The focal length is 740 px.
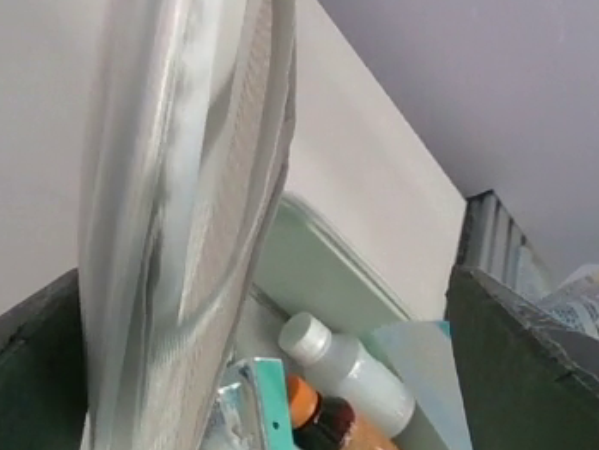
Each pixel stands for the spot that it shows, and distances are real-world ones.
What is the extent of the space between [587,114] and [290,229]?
48.6 centimetres

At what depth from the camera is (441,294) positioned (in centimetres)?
70.8

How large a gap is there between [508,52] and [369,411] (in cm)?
45.3

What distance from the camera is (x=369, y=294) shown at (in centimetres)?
46.5

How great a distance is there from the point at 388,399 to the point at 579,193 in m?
0.479

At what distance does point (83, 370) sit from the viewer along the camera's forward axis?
0.128 m

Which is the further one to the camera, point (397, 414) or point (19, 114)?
point (397, 414)

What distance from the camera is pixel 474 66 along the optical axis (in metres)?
0.792

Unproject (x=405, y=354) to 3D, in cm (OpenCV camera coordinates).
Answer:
(4.6, 5.6, 32.6)

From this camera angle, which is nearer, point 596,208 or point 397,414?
point 397,414

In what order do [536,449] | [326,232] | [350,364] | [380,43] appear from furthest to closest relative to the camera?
1. [380,43]
2. [350,364]
3. [326,232]
4. [536,449]

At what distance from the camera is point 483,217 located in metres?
0.854

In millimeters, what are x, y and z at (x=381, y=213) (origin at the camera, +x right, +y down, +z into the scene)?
(74, -11, 671)

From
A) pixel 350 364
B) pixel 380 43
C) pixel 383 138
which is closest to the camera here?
pixel 350 364

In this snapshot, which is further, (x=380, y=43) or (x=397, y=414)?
(x=380, y=43)

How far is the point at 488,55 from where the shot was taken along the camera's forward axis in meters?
0.781

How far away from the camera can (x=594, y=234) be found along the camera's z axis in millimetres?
889

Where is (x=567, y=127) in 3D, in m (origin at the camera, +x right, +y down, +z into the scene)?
(0.292, -0.106, 0.810)

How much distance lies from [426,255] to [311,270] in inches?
10.67

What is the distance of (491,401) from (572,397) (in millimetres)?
33

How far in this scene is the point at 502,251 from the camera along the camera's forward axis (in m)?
0.847

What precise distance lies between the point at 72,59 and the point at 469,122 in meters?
0.508

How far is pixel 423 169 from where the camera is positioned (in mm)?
771
